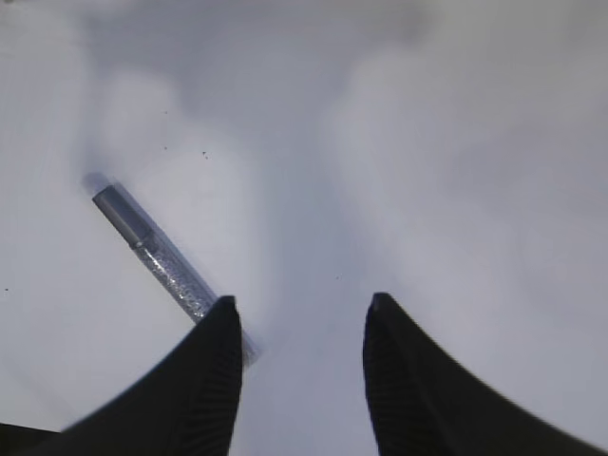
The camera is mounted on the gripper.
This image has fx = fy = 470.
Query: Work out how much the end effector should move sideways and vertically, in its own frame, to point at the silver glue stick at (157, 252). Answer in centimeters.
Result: Left by 7.3 cm and down by 4.6 cm
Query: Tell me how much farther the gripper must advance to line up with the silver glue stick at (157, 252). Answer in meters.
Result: 0.113 m
